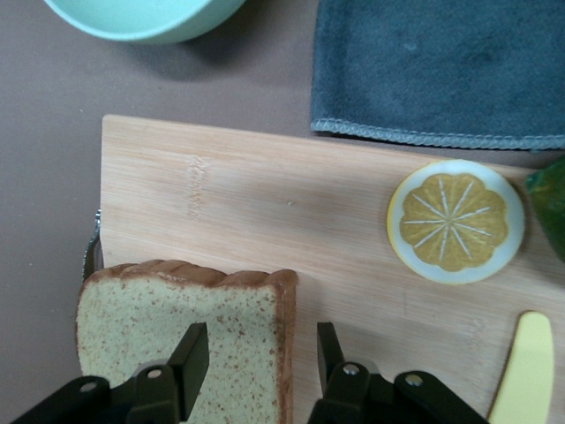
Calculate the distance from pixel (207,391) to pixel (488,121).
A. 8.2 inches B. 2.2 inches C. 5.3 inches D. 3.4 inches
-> A
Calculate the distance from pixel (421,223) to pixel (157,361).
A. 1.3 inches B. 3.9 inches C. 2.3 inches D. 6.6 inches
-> D
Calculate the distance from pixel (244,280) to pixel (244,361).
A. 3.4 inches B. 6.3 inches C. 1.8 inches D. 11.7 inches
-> C
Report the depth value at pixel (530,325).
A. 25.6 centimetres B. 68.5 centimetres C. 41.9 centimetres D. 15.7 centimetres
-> D
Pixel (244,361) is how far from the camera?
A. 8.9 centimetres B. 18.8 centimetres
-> B
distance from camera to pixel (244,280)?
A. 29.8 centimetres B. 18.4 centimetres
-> B
